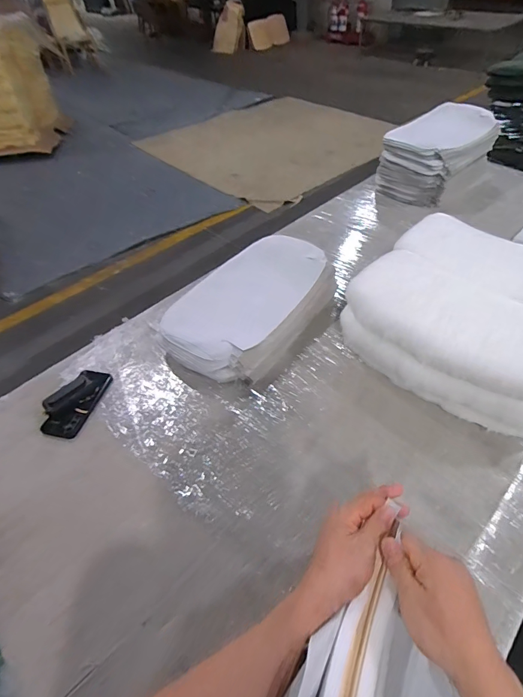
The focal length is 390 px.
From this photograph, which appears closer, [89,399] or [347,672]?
[347,672]

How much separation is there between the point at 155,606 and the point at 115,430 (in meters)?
0.33

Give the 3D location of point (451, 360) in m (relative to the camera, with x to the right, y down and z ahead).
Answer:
(0.356, 0.021, 0.707)

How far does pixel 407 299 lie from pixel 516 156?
212.0cm

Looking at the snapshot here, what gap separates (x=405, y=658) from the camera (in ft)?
1.35

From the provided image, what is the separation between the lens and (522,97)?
188.1cm

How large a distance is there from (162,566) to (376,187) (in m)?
1.40

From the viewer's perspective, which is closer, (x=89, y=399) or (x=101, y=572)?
(x=101, y=572)

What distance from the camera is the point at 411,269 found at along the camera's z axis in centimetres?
80.9

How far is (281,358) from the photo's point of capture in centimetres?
90.3

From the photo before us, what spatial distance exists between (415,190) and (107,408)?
1.19m

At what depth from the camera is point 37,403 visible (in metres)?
0.88

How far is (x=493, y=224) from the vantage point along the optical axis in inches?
45.53

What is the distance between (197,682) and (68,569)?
0.38 metres

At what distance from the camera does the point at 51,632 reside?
1.966 ft

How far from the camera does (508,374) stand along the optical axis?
25.79 inches

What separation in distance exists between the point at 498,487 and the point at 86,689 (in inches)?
27.47

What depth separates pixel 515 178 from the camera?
1427 mm

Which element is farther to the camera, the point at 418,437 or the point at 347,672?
the point at 418,437

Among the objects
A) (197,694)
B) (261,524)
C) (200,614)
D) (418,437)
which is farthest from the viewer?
(418,437)

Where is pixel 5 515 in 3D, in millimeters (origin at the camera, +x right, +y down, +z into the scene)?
(-439, 288, 706)

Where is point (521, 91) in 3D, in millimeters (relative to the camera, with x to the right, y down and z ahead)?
(1332, -1316, 1868)

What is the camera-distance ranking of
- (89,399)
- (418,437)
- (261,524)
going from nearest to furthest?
(261,524) → (418,437) → (89,399)
